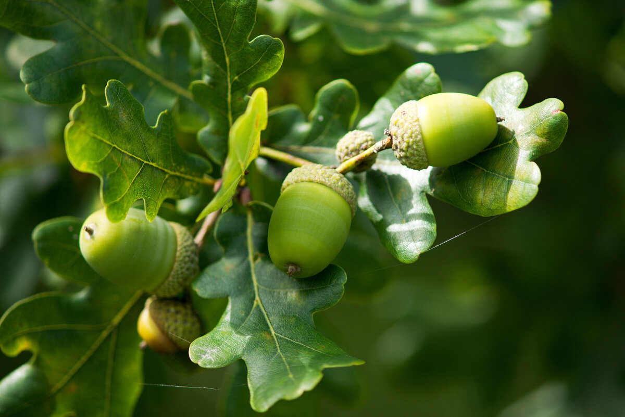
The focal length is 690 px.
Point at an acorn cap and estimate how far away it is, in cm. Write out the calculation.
Position in the image: (323, 179)
Edge pixels: (291, 170), (355, 193)
Apparent span = √((355 - 291)² + (193 - 170)²) = 68 px
Real span ≈ 1.6 cm
Distance = focal length × real span / apparent span = 690 × 1.6 / 68 = 16.2 cm
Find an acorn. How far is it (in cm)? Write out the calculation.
Position in the image: (140, 252)
Edge pixels: (80, 234), (198, 269)
Apparent span = √((198 - 80)² + (269 - 234)²) = 123 px
Real span ≈ 2.9 cm
Distance = focal length × real span / apparent span = 690 × 2.9 / 123 = 16.3 cm
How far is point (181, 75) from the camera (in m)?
0.202
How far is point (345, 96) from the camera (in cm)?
18.1
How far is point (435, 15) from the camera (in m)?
0.229
